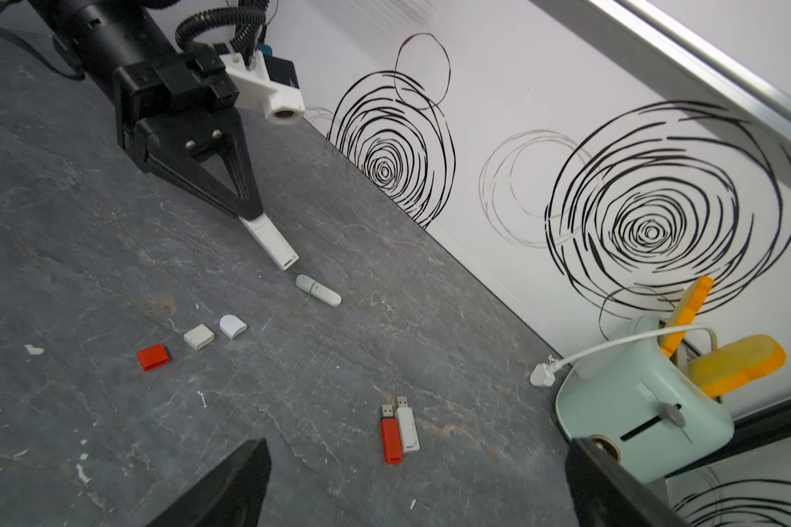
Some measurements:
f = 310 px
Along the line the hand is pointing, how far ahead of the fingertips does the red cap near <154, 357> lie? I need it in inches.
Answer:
Approximately 5.4 in.
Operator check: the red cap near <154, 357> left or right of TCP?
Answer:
left
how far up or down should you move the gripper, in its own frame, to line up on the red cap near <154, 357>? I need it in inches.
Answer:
Down by 3.3 in.
